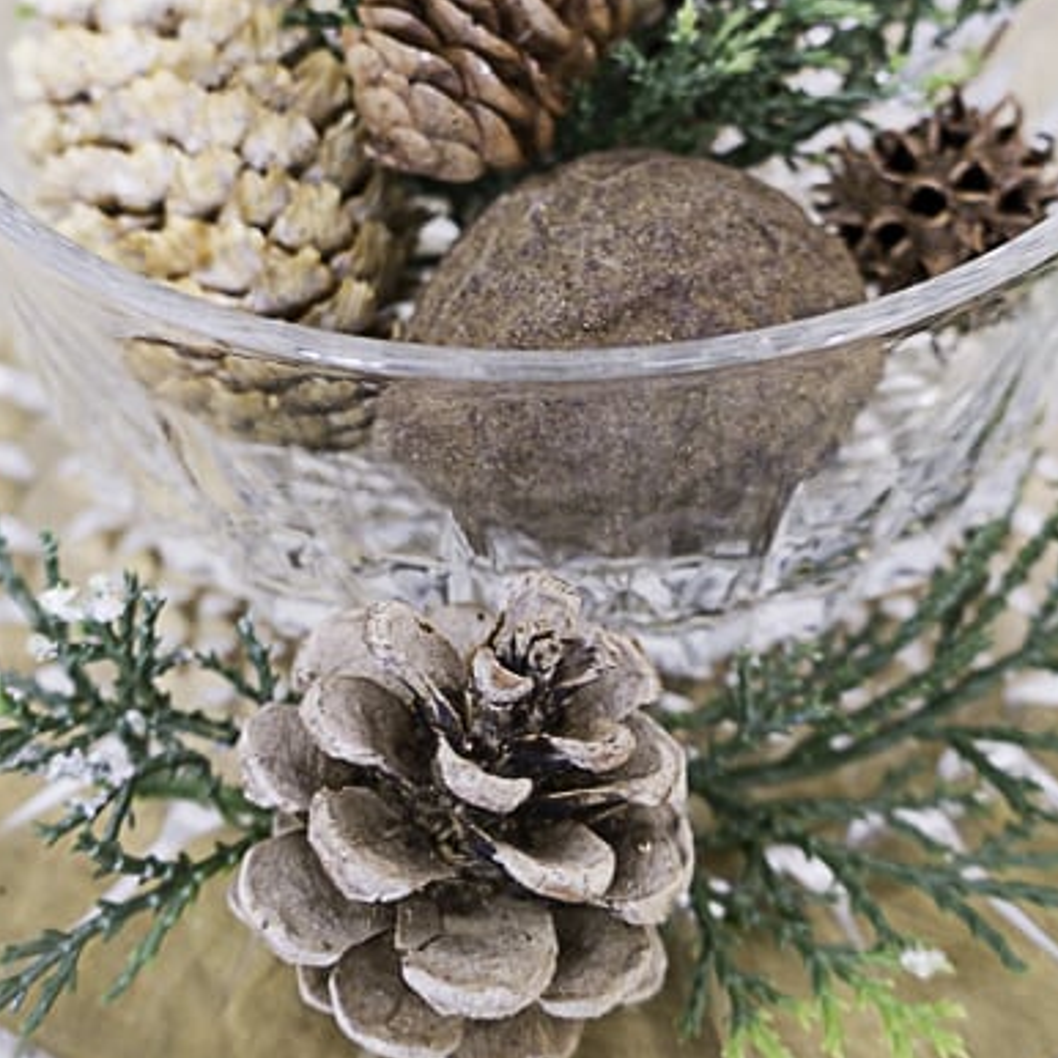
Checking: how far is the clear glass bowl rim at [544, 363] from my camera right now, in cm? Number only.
34

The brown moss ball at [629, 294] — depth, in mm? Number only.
361

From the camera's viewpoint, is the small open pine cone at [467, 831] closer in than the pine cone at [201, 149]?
yes

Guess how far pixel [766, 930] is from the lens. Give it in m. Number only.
0.37

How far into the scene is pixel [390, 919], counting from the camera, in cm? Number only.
33

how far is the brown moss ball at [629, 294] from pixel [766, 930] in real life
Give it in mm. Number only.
78

